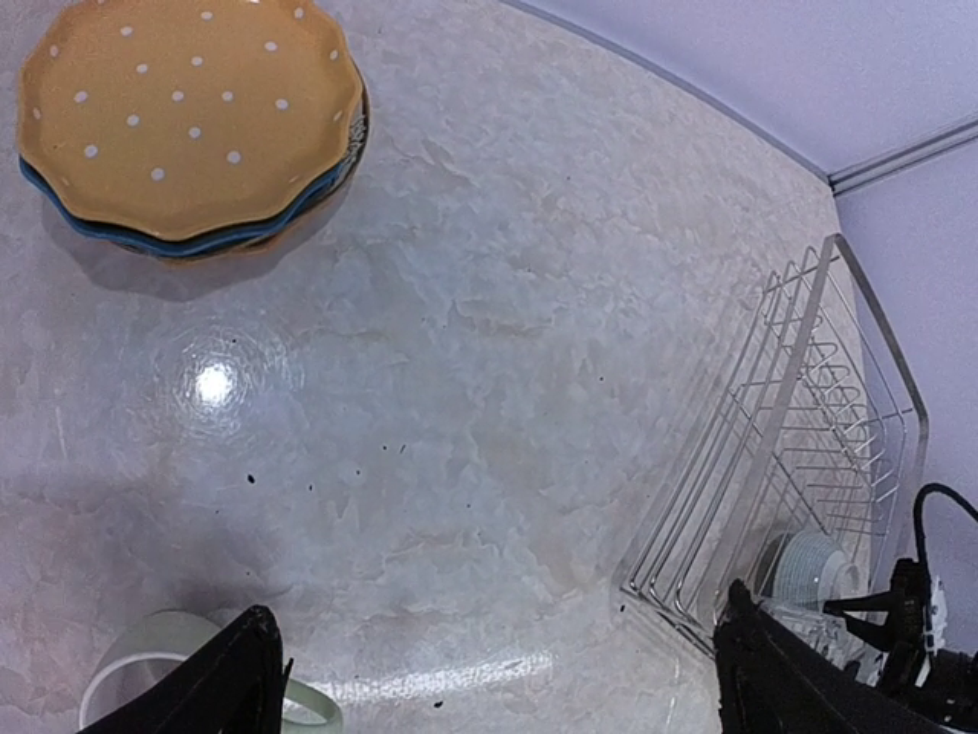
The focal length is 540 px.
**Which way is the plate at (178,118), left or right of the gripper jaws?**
Left.

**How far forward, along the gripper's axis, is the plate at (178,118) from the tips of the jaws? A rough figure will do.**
20 cm.

